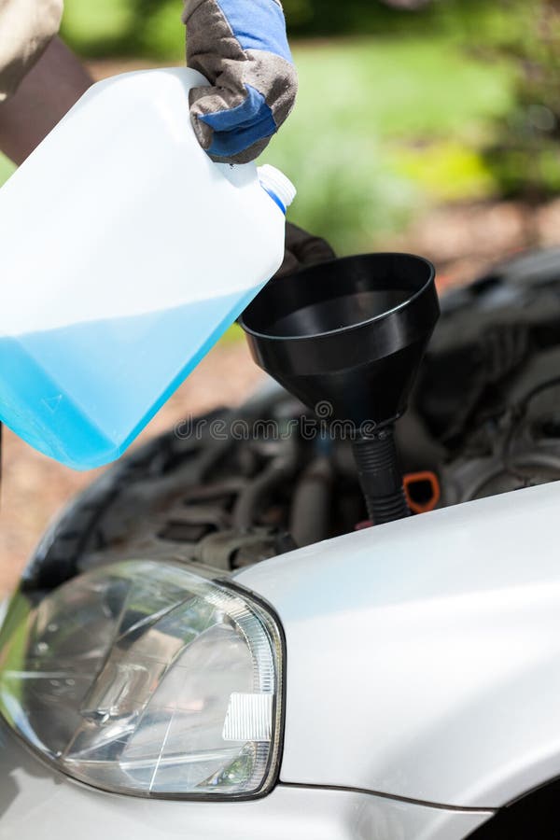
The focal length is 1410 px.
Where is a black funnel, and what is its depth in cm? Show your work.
Pixel: (351, 351)
Opposite edges: (330, 261), (390, 519)
Apparent span = sqrt((390 - 330)^2 + (519 - 261)^2) = 265 px
True span ≈ 13.0 cm
Depth = focal length * true span / apparent span = 1410 * 13.0 / 265 = 69.2 cm
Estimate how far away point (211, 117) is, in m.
0.63
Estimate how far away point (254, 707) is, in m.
0.60
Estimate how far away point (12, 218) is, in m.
0.66
